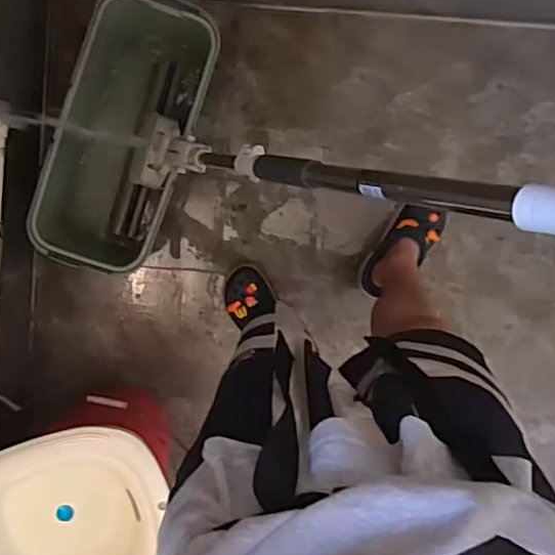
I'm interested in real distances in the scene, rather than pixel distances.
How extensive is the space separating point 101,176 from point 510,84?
945 millimetres

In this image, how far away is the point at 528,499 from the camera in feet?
1.284

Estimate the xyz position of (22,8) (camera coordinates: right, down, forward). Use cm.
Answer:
(-49.7, -52.1, 110.9)

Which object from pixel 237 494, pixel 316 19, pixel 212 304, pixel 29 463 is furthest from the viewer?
pixel 212 304

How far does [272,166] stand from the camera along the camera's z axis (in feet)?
2.513

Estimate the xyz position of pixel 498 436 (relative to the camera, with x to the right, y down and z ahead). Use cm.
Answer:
(20.3, 14.7, 57.9)

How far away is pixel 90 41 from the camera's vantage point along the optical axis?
3.512 ft

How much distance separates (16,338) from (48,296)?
0.122 meters

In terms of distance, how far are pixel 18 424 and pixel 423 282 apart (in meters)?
1.019

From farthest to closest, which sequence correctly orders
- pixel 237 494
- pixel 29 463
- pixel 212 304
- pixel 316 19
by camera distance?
pixel 212 304, pixel 316 19, pixel 29 463, pixel 237 494

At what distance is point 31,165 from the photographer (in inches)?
48.32

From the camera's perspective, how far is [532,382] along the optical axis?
1.521 meters

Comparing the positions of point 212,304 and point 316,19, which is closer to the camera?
point 316,19

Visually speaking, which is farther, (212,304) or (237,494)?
(212,304)

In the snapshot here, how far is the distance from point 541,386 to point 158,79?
1.160 meters

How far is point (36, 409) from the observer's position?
56.33 inches

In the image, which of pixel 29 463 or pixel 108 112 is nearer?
pixel 29 463

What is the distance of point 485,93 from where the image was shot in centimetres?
136.8

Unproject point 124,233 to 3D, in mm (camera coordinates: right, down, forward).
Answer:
(-339, -98, 1287)

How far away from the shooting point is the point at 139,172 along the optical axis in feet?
4.073

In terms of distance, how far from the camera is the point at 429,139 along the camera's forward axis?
1.404m

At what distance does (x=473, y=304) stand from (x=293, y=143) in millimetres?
579

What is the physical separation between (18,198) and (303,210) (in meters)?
0.634
